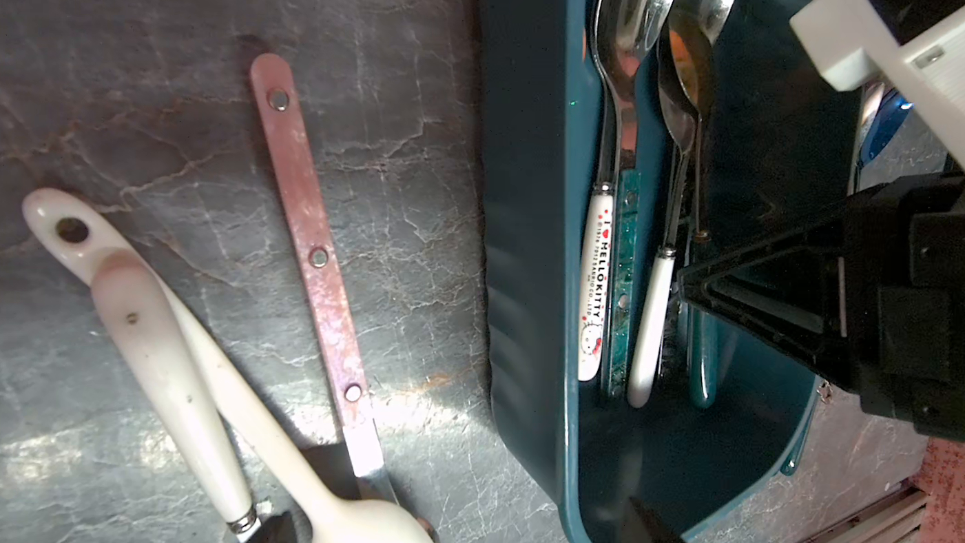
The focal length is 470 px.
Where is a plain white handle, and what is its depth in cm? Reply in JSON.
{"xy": [661, 272], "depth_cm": 23.0}
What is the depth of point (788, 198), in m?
0.222
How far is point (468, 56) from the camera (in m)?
0.173
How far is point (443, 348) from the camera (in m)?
0.192
